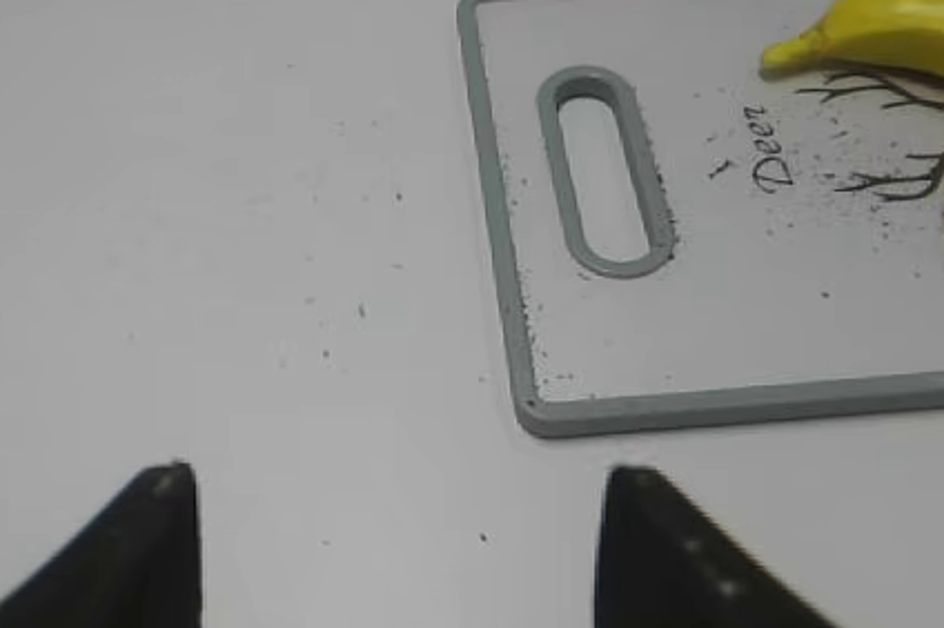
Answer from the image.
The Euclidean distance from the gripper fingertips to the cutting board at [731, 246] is twelve inches.
